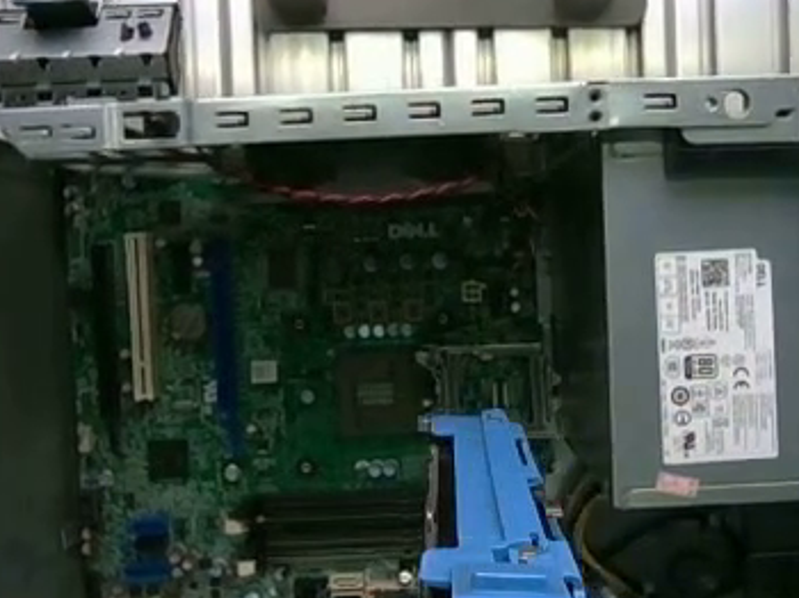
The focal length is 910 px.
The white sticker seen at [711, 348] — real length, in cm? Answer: I'd guess 7.7 cm.
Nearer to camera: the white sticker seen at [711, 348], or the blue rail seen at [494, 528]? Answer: The blue rail sits closer.
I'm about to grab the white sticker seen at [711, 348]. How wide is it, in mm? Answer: I'd put it at 43 mm.
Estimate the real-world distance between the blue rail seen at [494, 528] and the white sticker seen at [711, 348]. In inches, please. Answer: It's about 7.5 in.
